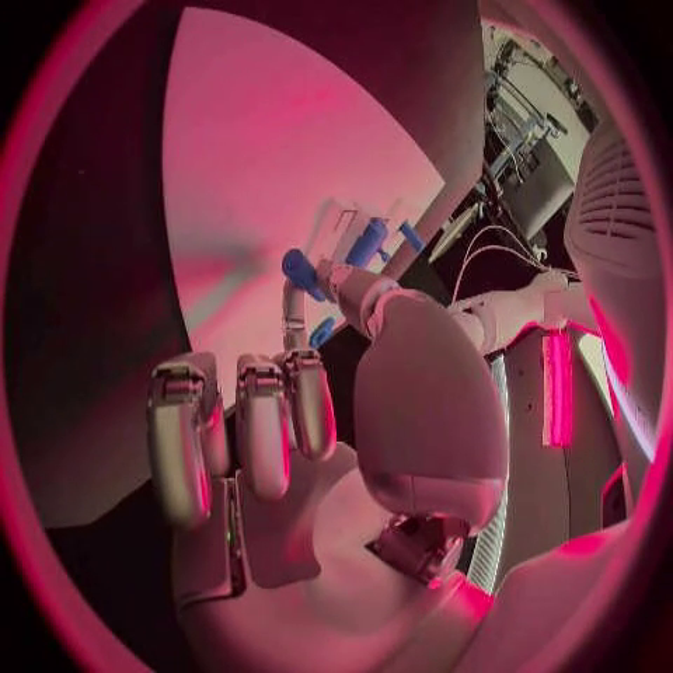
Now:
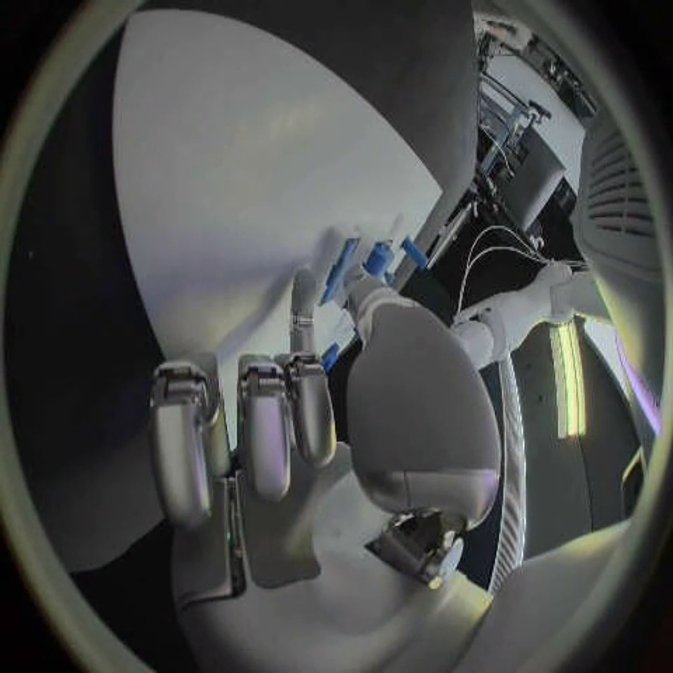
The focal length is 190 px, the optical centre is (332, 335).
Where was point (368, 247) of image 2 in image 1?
[364, 221]
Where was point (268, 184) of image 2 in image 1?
[277, 155]
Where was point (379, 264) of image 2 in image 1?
[374, 238]
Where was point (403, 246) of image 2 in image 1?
[401, 229]
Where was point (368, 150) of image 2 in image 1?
[368, 135]
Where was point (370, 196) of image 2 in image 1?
[369, 177]
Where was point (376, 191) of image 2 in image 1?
[374, 172]
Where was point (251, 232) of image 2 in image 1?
[260, 193]
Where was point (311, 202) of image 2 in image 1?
[314, 175]
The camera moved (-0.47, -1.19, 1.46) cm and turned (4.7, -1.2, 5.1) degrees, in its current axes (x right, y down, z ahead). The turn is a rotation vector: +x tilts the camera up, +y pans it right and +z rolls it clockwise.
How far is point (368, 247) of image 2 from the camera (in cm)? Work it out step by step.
Match in image 1: (364, 221)
Lens distortion: too large to triangulate
Estimated depth ≈ 14.2 cm
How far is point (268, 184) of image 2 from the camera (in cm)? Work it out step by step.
Match in image 1: (277, 155)
Lens distortion: too large to triangulate
Estimated depth ≈ 6.6 cm
